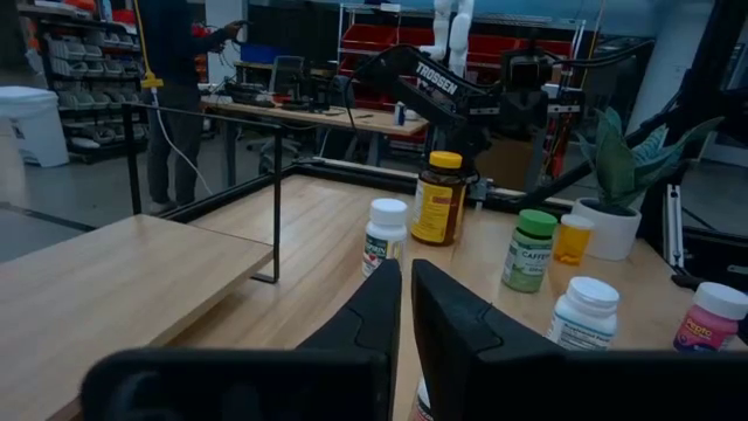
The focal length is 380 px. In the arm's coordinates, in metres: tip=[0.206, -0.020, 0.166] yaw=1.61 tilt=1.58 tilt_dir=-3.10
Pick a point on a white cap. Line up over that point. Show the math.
White cap: pixel (718, 298)
Where the gripper would land: below the picture
Offset right in the picture: about 0.335 m
Offset up in the picture: about 0.218 m
Picture right, in the arm's axes = (cos(yaw), sin(yaw)) = (cos(1.61), sin(1.61)) = (-0.039, 0.999)
Picture up, in the arm's axes = (-sin(yaw), cos(yaw)) = (-0.999, -0.039)
Move = offset right * picture right + offset up * picture up = 0.335 * (-0.039, 0.999) + 0.218 * (-0.999, -0.039) = (-0.231, 0.326) m
New position = tip + move = (0.206, -0.020) + (-0.231, 0.326) = (-0.025, 0.306) m
Length of the move = sqrt((-0.231)^2 + 0.326^2) = 0.400 m
Lined up before moving (within 0.02 m)? 0.400 >= 0.02, so no
